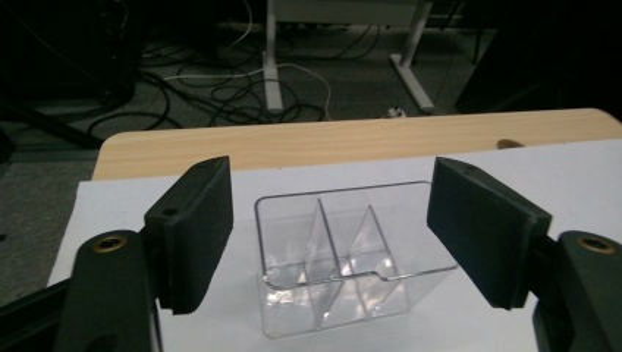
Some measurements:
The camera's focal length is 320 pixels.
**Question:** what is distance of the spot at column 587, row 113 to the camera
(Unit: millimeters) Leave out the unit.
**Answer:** 530

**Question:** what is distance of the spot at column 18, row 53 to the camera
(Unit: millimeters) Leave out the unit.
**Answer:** 1110

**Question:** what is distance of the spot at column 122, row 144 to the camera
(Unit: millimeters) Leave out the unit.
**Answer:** 376

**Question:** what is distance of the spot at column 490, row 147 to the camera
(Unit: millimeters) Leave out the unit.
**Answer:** 448

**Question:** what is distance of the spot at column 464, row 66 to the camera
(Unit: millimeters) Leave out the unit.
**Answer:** 1783

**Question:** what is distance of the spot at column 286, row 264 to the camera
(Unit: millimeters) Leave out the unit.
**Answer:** 281

